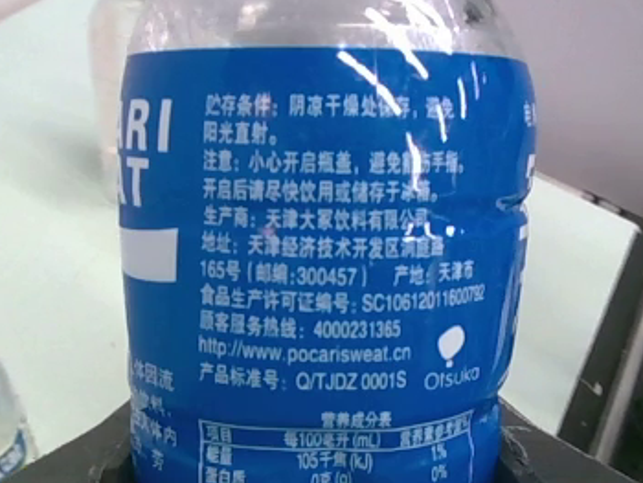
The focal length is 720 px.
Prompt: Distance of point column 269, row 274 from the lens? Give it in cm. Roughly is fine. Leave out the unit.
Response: 8

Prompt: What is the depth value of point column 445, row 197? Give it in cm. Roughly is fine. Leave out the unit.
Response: 8

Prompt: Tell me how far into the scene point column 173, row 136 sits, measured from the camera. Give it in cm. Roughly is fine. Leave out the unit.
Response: 8

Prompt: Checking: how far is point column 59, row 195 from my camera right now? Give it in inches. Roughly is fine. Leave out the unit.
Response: 25

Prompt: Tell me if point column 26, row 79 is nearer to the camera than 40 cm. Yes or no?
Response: no

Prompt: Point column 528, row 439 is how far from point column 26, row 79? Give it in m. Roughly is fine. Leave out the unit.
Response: 0.75

